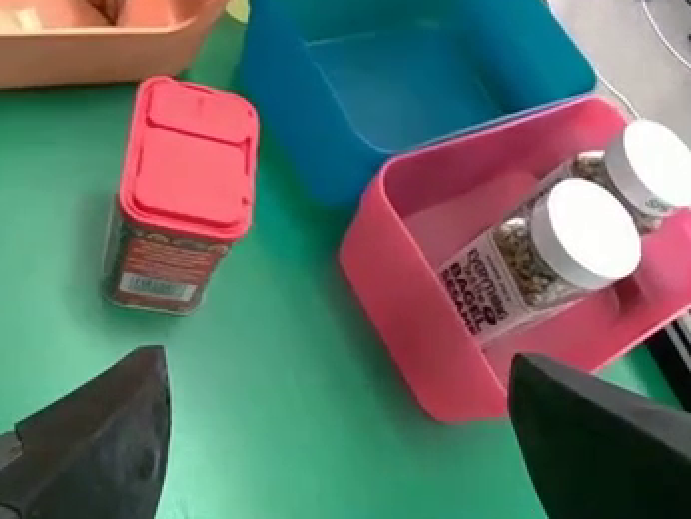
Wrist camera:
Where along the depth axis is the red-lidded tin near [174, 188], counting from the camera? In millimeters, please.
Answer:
Close to 230 millimeters.
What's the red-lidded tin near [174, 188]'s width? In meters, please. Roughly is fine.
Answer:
I'd estimate 0.05 meters.
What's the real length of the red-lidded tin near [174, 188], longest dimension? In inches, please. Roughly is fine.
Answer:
close to 4 inches
